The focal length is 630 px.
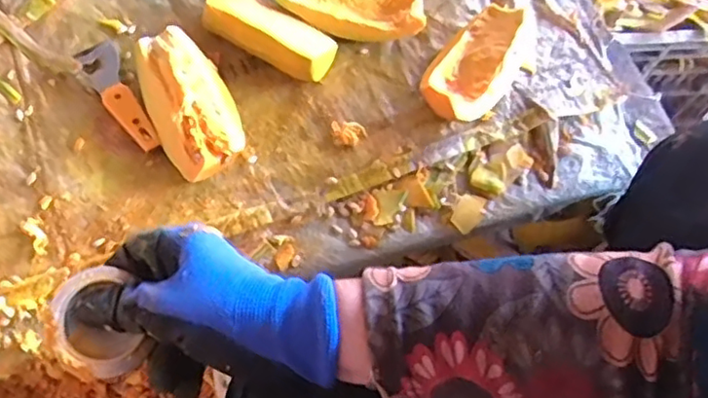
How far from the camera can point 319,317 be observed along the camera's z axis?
32.7cm

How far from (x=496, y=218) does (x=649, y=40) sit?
12.33 inches

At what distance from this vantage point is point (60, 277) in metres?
0.52

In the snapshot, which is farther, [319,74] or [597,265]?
[319,74]

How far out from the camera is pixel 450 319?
1.056 feet

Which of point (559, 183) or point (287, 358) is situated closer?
point (287, 358)

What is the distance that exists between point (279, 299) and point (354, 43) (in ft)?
1.31

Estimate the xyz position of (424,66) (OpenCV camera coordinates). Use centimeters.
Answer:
(7.0, -13.5, 66.4)

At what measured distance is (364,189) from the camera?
0.59 m

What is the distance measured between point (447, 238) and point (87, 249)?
1.053ft

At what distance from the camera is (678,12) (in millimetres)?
759

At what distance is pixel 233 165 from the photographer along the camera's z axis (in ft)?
1.94

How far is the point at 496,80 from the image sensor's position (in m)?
0.62

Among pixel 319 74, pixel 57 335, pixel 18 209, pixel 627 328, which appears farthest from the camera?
pixel 319 74

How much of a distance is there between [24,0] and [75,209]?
266mm

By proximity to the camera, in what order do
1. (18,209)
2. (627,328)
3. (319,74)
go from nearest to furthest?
(627,328) < (18,209) < (319,74)

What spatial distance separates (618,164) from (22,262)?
0.56 metres

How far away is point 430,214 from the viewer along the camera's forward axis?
591mm

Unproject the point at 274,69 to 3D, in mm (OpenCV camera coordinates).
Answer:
(-82, -131, 643)

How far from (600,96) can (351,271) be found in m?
0.32

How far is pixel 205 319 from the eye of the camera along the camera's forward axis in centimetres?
32.8

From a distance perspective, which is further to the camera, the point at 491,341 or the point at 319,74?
the point at 319,74

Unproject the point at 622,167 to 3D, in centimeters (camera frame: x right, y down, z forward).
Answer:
(25.7, -2.9, 63.8)
